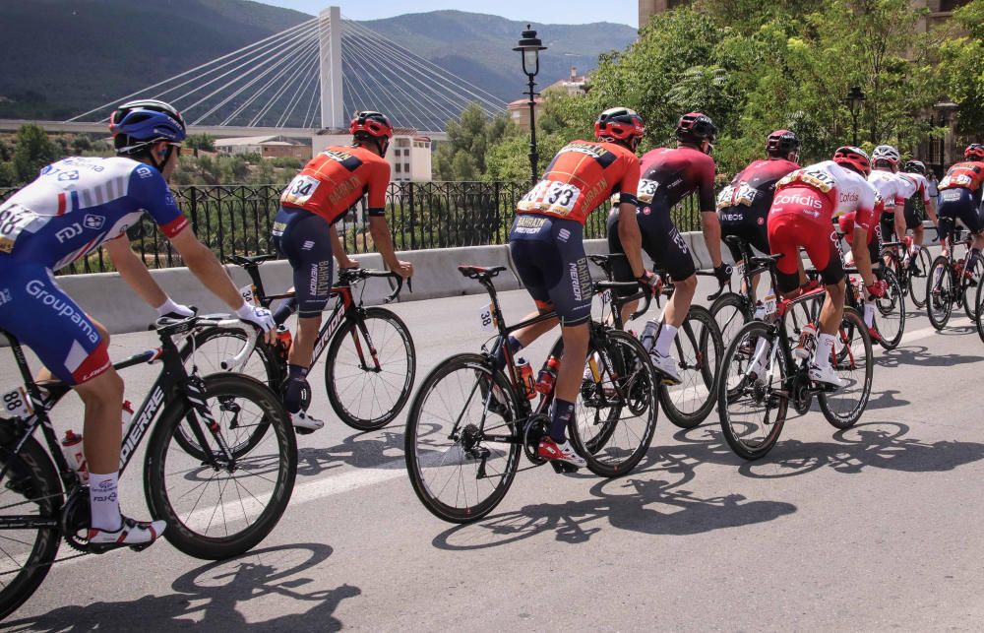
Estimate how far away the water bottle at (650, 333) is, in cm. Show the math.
Opposite edges: (655, 319), (646, 349)
Physical span ≈ 21.3 cm
Span in the image = sqrt((655 - 646)^2 + (349 - 319)^2) = 31 px
Focal length ≈ 1000 px
Depth = focal length * physical span / span in the image = 1000 * 21.3 / 31 = 687.1 cm
